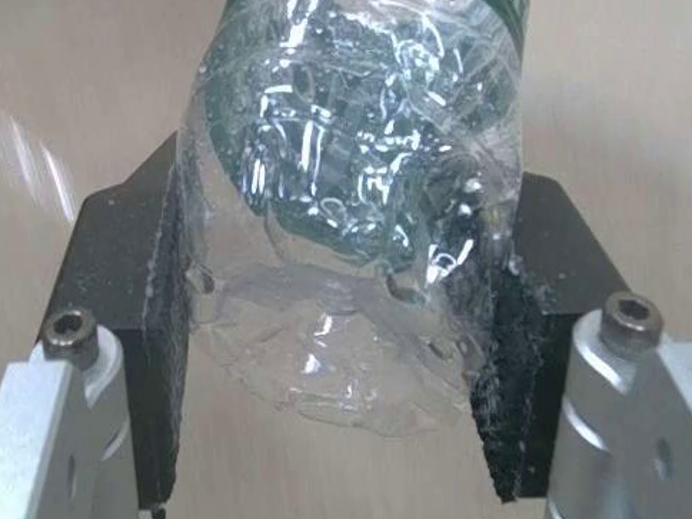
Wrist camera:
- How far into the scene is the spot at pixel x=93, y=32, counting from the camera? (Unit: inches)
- approximately 21.5 in
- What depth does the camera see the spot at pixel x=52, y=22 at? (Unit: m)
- approximately 0.547 m
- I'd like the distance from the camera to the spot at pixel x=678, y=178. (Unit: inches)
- approximately 23.7 in
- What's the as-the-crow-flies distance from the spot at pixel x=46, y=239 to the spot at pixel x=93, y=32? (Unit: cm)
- approximately 22.3 cm
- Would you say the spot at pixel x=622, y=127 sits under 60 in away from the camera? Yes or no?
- yes
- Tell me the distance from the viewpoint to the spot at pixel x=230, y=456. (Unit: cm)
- approximately 31.4 cm
